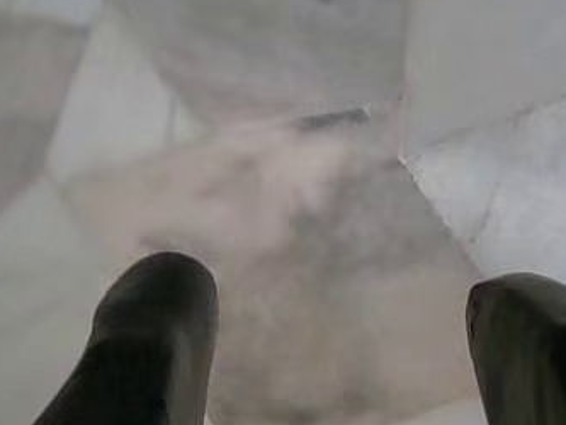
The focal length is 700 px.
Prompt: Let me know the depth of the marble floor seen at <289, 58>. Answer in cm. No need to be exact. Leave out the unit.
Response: 68

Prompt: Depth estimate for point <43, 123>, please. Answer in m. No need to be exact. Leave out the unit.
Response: 0.78

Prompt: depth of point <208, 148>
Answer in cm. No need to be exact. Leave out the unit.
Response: 70

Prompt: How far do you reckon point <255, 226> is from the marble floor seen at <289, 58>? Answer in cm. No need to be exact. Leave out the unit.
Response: 17

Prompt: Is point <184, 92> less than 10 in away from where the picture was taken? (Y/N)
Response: N.

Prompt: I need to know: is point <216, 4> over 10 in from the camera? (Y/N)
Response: Y.

